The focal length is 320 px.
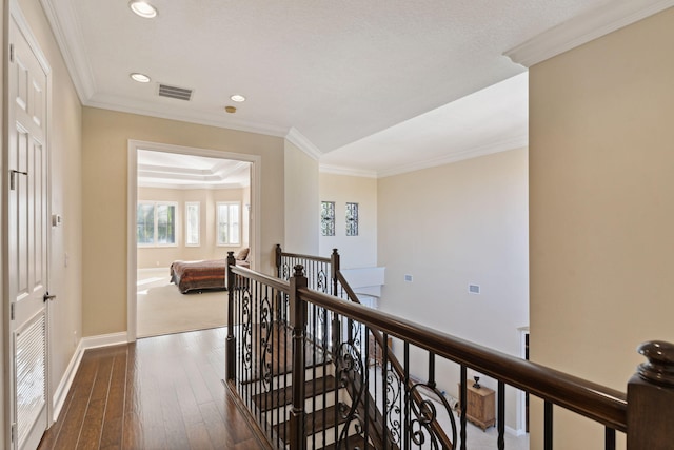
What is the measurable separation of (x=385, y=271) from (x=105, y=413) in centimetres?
695

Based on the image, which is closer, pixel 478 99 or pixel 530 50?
pixel 530 50

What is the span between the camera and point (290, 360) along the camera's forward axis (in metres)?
3.04

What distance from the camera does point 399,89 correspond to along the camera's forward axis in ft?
10.6

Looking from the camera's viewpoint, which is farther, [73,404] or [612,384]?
[73,404]

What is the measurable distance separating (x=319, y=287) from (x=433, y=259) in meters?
3.66

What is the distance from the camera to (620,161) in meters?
1.98

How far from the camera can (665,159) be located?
1.81 metres

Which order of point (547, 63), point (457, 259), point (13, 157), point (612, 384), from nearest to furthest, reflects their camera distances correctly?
point (13, 157) < point (612, 384) < point (547, 63) < point (457, 259)

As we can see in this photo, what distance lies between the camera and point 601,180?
206 centimetres

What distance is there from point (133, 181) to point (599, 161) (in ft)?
14.0

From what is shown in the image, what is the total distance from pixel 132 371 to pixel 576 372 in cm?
351

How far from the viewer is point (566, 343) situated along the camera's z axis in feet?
7.25

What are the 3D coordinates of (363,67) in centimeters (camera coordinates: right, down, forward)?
(24, -138, 284)

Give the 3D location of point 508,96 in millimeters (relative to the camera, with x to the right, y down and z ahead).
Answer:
(2009, -1509, 3805)

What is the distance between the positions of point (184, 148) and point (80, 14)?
1830mm

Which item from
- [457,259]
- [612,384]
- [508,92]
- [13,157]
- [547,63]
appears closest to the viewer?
[13,157]

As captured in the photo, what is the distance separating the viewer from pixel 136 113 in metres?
3.65

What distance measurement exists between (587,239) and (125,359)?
13.2 feet

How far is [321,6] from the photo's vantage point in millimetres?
2080

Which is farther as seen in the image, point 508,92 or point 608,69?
point 508,92

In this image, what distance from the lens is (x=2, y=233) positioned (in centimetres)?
141

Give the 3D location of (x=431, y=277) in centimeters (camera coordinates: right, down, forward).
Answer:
(211, 118, 726)
